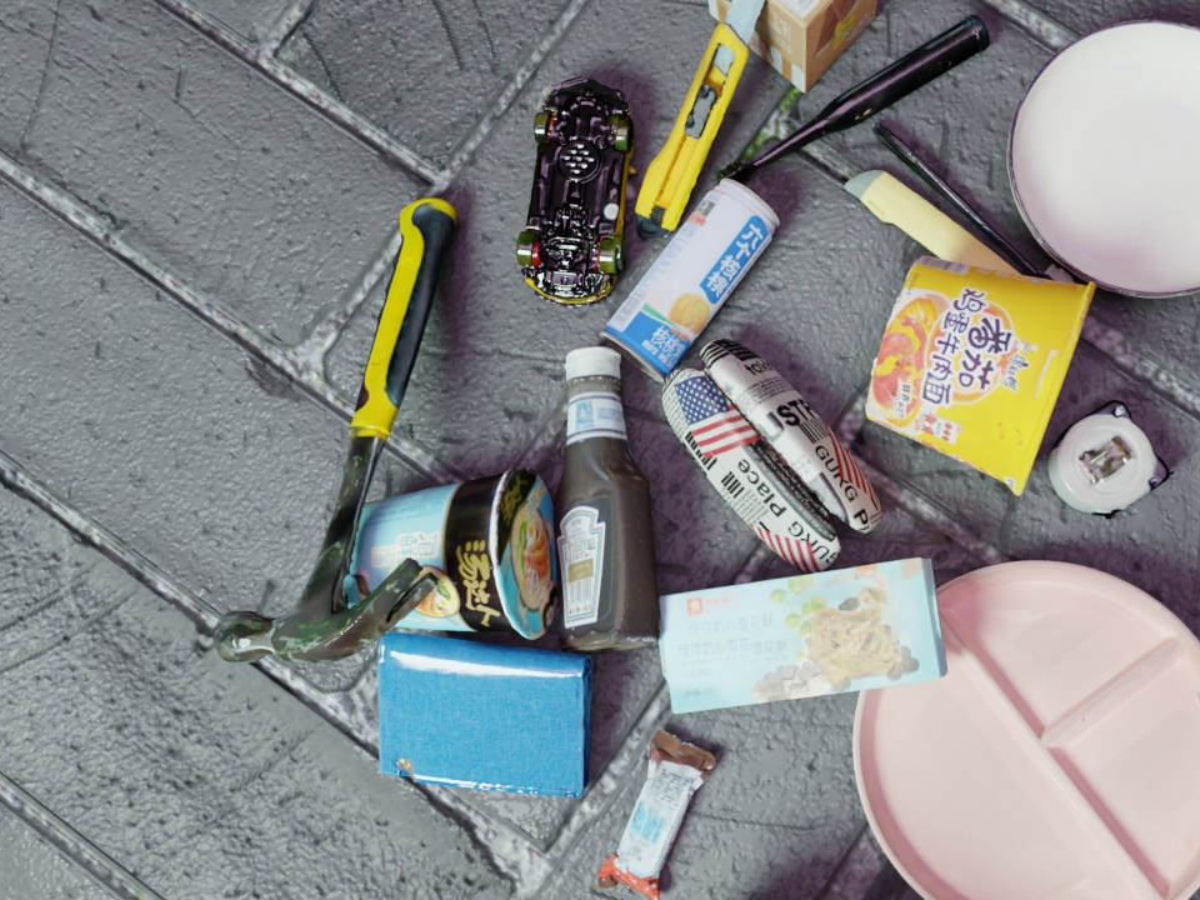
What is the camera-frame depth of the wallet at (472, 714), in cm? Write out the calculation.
Edges: (377, 704), (589, 729)
True size parallel to the image plane: about 13.4 cm
Apparent size = sqrt((589 - 377)^2 + (729 - 704)^2) = 213 px
Focal length: about 1150 px
Distance from the camera = focal length * true size / apparent size = 1150 * 13.4 / 213 = 72.3 cm
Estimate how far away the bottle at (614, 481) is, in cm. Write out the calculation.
Edges: (595, 345), (612, 649)
True size parallel to the image plane: about 19.6 cm
Apparent size = sqrt((612 - 595)^2 + (649 - 345)^2) = 304 px
Distance from the camera = focal length * true size / apparent size = 1150 * 19.6 / 304 = 74.1 cm
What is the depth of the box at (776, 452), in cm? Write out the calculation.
Edges: (672, 372), (836, 560)
True size parallel to the image plane: about 16.3 cm
Apparent size = sqrt((836 - 672)^2 + (560 - 372)^2) = 249 px
Distance from the camera = focal length * true size / apparent size = 1150 * 16.3 / 249 = 75.3 cm
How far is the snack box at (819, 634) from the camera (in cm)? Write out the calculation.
Edges: (660, 656), (939, 616)
True size parallel to the image plane: about 17.6 cm
Apparent size = sqrt((939 - 660)^2 + (656 - 616)^2) = 282 px
Distance from the camera = focal length * true size / apparent size = 1150 * 17.6 / 282 = 71.8 cm
